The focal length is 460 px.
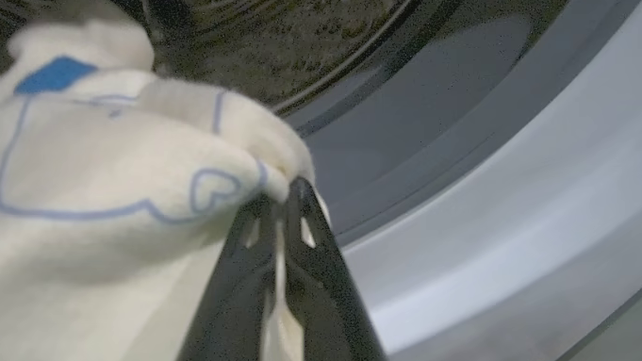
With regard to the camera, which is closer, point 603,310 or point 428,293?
point 428,293

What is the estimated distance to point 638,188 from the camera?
0.20m

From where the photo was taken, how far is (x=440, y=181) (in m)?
0.18

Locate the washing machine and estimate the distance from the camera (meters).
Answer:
(625, 151), 0.199 meters

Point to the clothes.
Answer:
(49, 246)

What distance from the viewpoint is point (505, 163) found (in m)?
0.19

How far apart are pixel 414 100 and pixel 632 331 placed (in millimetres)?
297

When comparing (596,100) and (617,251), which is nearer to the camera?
(596,100)

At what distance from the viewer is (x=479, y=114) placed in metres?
0.16

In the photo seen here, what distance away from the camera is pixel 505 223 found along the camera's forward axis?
222mm

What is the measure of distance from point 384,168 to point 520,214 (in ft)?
0.24

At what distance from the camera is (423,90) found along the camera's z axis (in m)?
0.19

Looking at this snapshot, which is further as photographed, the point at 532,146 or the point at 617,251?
the point at 617,251

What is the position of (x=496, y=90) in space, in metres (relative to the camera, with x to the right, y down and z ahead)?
(0.058, -0.030, 0.156)

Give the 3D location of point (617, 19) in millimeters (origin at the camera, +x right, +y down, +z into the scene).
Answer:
(92, -50, 143)

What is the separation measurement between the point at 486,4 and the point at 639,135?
8.7 cm

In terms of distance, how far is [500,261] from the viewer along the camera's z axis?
0.774 feet

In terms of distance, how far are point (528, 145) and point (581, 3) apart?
62 millimetres

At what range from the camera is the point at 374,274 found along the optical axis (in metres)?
0.23
